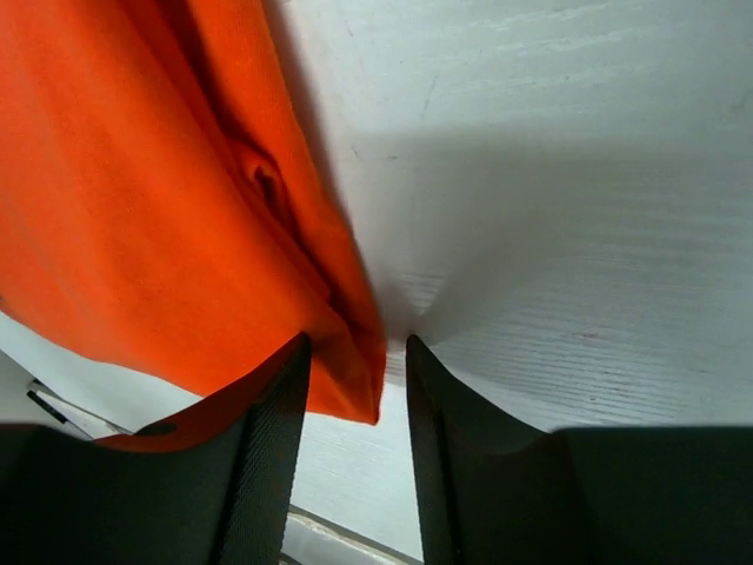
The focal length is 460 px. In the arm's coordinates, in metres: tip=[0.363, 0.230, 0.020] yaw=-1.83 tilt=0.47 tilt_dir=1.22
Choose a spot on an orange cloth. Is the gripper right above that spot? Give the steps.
Orange cloth: at (177, 240)
Where the gripper would land: (357, 340)
Offset right in the image ≈ -0.059 m
Offset up in the image ≈ 0.026 m
Image right, in the arm's axes = (cos(yaw), sin(yaw)) = (cos(-1.83), sin(-1.83)) = (-0.256, -0.967)
Image up, in the arm's axes = (-sin(yaw), cos(yaw)) = (0.967, -0.256)
Move = offset right × image right + offset up × image up = -0.059 × (-0.256, -0.967) + 0.026 × (0.967, -0.256) = (0.040, 0.050) m
Goal = tip + move = (0.363, 0.230) + (0.040, 0.050) = (0.403, 0.280) m
Distance to move = √(0.040² + 0.050²) = 0.064 m
Lined up (within 0.02 m)? 0.064 ≥ 0.02, so no
